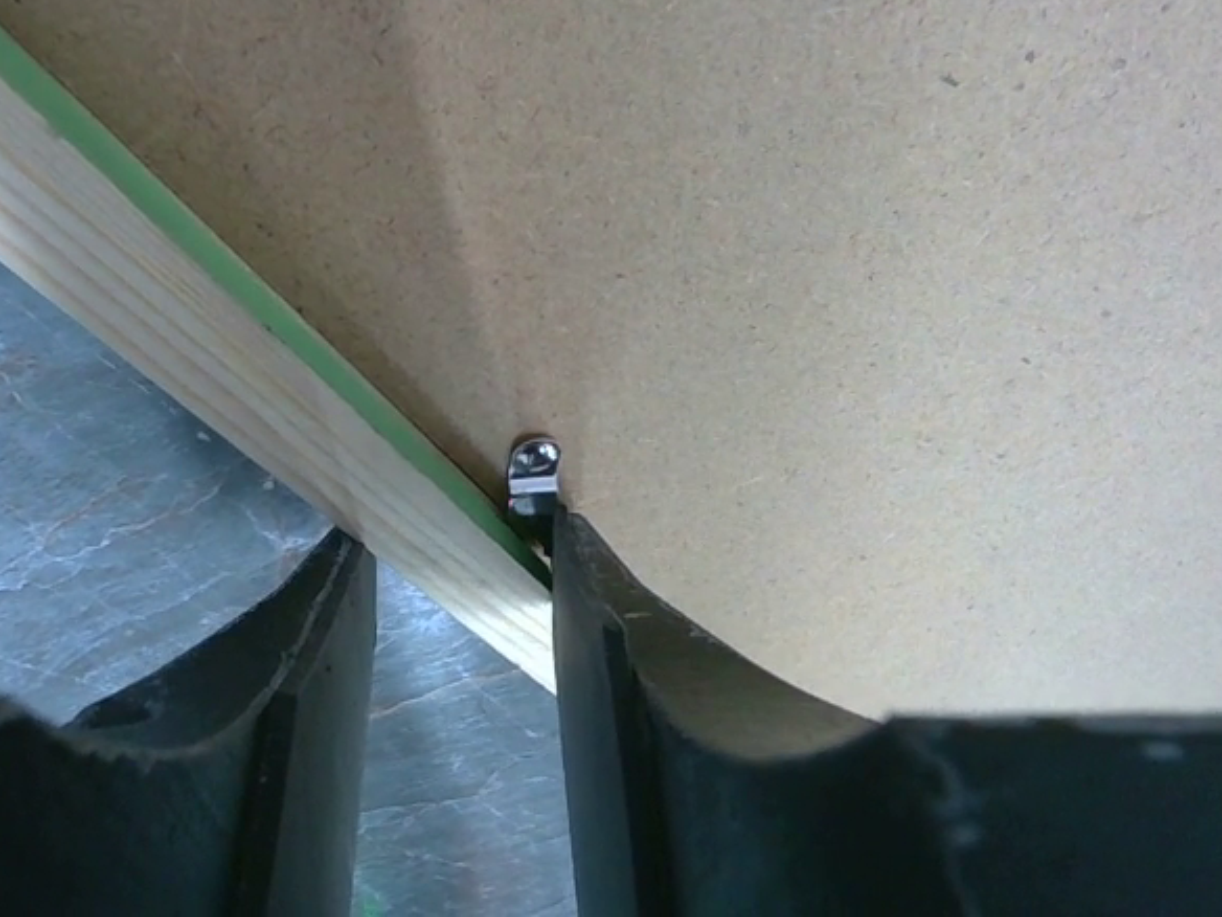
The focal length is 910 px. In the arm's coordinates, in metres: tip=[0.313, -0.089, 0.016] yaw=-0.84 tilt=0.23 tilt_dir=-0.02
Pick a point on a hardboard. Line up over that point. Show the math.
Hardboard: pixel (829, 206)
Going straight down, the gripper lands at: (457, 494)
Offset right in the picture ≈ 0.053 m
Offset up in the picture ≈ 0.050 m
Picture right, in the arm's axes = (cos(yaw), sin(yaw)) = (cos(-0.84), sin(-0.84)) = (0.667, -0.745)
Picture up, in the arm's axes = (-sin(yaw), cos(yaw)) = (0.745, 0.667)
Move = offset right × picture right + offset up × picture up = 0.053 × (0.667, -0.745) + 0.050 × (0.745, 0.667) = (0.073, -0.006) m
Goal = tip + move = (0.313, -0.089) + (0.073, -0.006) = (0.386, -0.095) m
Length of the move = √(0.073² + (-0.006)²) = 0.073 m
Lined up before moving (within 0.02 m)? 0.073 ≥ 0.02, so no
